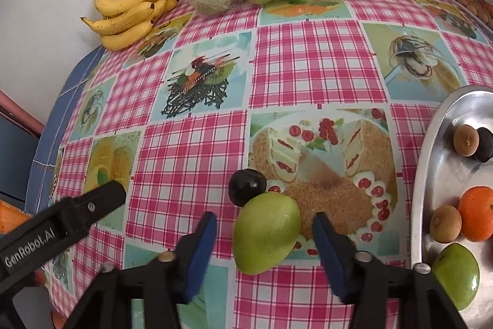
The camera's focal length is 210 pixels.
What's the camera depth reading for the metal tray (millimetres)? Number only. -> 103
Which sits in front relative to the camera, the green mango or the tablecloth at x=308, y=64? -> green mango
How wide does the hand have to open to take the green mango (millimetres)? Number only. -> 38
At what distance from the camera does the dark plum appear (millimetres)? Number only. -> 135
